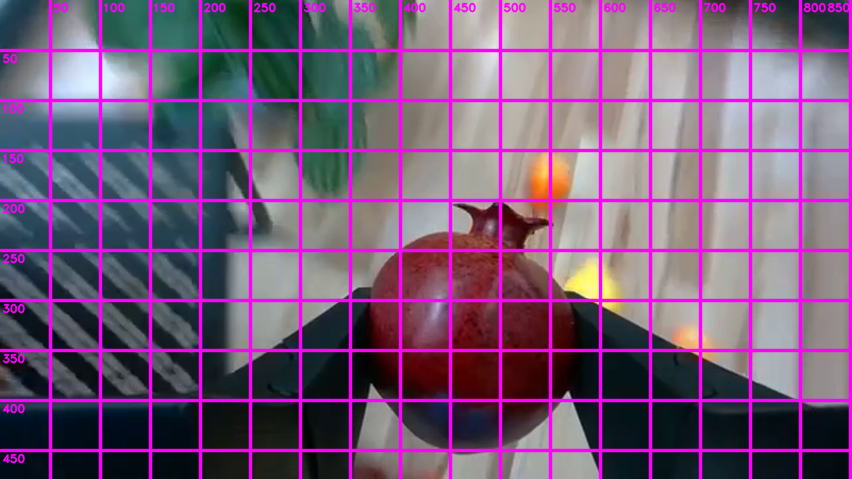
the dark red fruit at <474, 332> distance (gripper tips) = 31 mm
